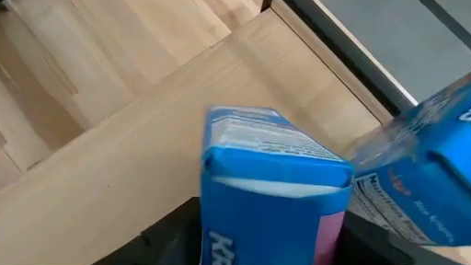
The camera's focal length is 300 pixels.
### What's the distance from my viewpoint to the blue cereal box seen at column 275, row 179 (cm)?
approximately 6.8 centimetres

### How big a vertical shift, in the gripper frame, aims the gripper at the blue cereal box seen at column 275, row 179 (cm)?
2.7 centimetres up

